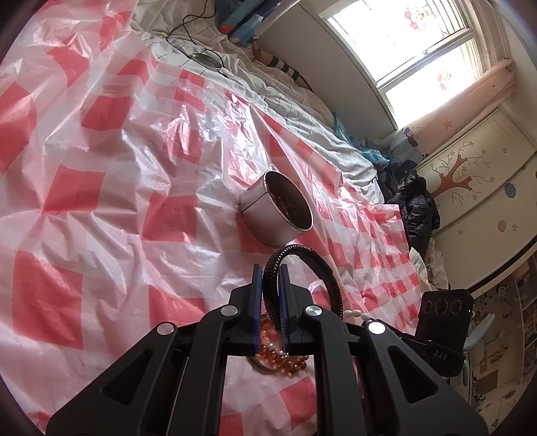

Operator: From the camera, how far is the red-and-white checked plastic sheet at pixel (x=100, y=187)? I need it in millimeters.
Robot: Looks like 138 millimeters.
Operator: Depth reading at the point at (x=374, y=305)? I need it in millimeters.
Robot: Looks like 396 millimeters.
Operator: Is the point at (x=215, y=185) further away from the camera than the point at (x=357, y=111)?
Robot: no
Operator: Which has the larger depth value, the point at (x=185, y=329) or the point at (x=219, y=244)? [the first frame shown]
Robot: The point at (x=219, y=244), by depth.
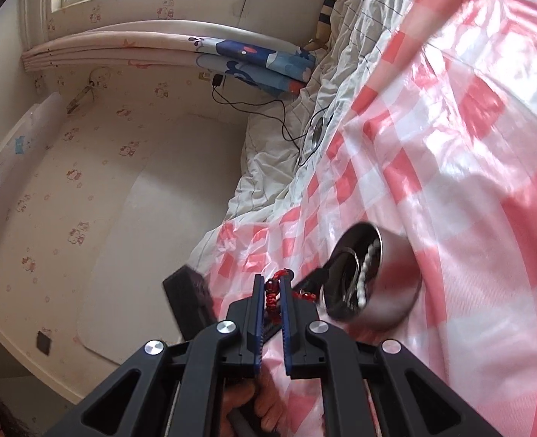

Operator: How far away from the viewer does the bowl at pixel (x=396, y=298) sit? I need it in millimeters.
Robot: Somewhere near 153 millimeters.
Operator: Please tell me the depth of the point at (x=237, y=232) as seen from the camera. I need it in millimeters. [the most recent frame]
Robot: The camera is 612 millimeters from the point at (x=237, y=232).
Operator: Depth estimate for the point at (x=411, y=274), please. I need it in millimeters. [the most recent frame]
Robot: I'd say 153 millimeters.
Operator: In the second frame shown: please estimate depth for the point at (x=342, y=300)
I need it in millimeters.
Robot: Close to 208 millimeters.
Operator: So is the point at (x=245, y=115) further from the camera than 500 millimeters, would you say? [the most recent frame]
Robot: yes
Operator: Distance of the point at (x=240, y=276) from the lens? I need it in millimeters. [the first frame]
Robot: It's roughly 212 millimeters from the lens.
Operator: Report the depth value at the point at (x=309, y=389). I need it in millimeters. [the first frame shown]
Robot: I'd estimate 166 millimeters.
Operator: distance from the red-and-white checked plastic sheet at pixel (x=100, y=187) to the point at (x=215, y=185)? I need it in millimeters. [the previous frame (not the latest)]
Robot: I'd say 136 millimeters.
